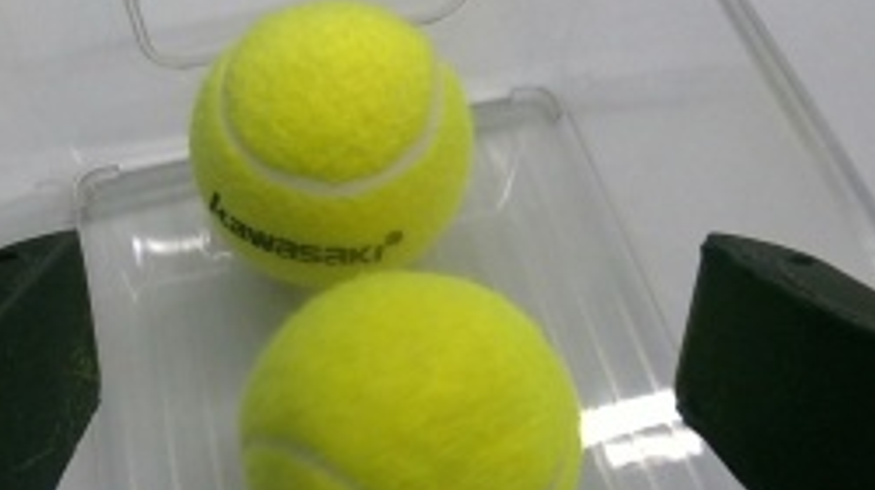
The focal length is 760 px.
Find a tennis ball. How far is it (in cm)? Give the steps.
Location: (407, 404)
Endpoints: (243, 444), (579, 444)
Size in pixels = 579 − 243 = 336 px
Physical size ≈ 6.1 cm
Depth = focal length × physical size ÷ size in pixels = 760 × 6.1 ÷ 336 = 13.8 cm
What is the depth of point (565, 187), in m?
0.222
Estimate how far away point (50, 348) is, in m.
0.088
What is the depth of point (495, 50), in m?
0.246
